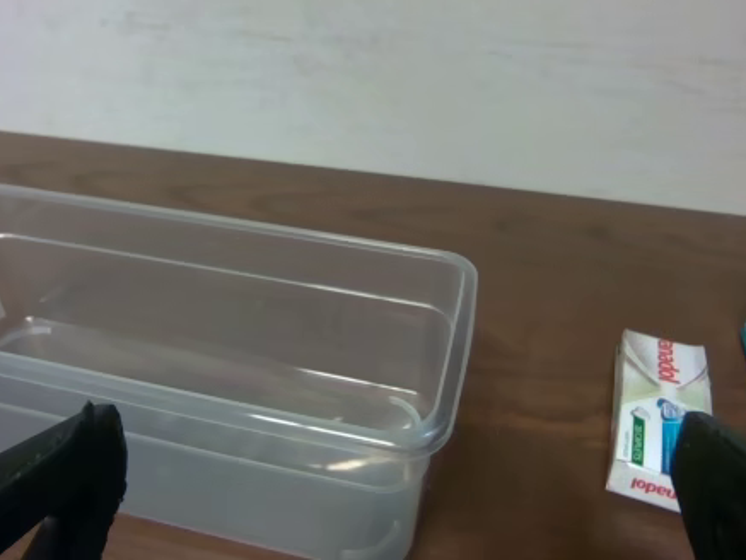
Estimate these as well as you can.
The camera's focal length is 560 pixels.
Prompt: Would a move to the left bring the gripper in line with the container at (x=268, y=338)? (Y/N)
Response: Y

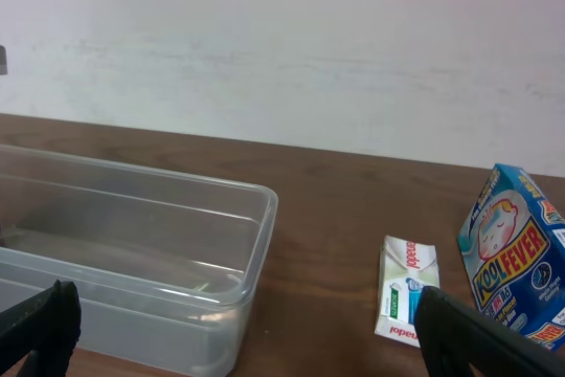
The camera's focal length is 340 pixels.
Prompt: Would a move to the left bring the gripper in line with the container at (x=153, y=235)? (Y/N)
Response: Y

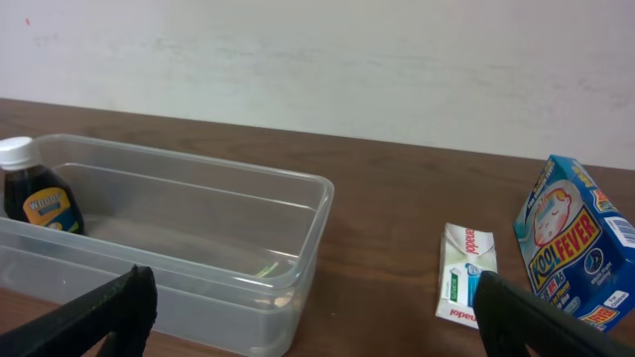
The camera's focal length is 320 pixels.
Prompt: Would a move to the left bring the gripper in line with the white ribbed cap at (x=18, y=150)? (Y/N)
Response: Y

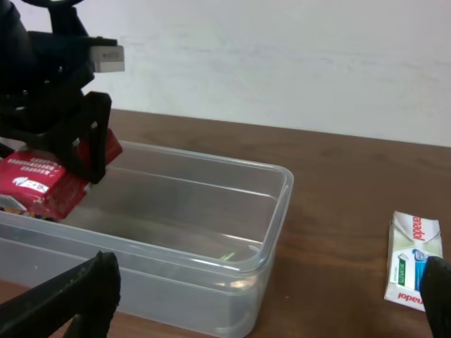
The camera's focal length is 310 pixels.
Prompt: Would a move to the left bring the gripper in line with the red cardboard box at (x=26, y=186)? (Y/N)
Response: Y

